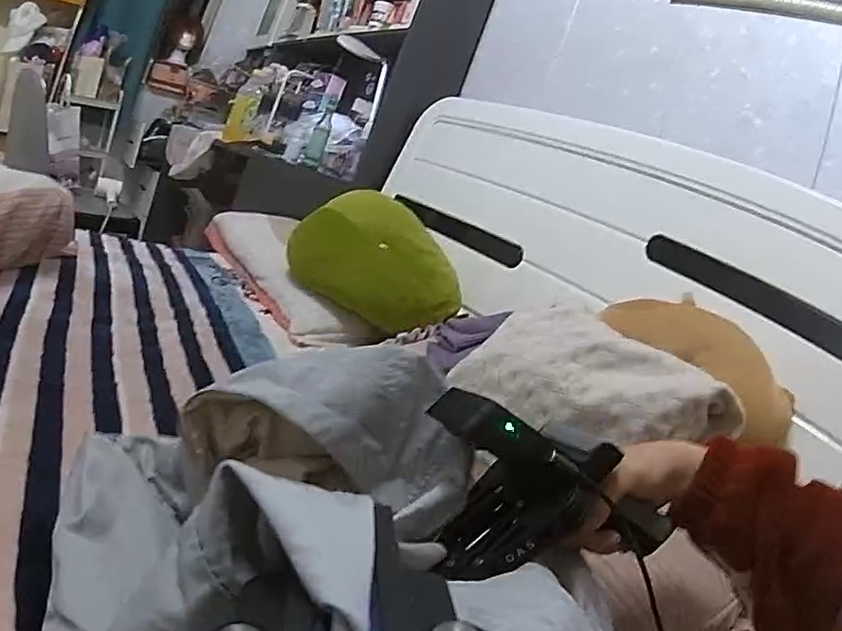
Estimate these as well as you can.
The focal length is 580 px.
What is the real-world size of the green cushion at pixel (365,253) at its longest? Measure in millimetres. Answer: The length of the green cushion at pixel (365,253) is about 344 millimetres.
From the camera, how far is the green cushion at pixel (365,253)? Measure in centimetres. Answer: The camera is separated from the green cushion at pixel (365,253) by 103.9 centimetres.
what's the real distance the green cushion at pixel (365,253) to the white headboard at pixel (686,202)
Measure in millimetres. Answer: distance from the green cushion at pixel (365,253) to the white headboard at pixel (686,202) is roughly 620 millimetres
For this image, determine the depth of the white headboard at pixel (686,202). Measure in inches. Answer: Looking through the camera, the white headboard at pixel (686,202) is about 36.0 inches away.
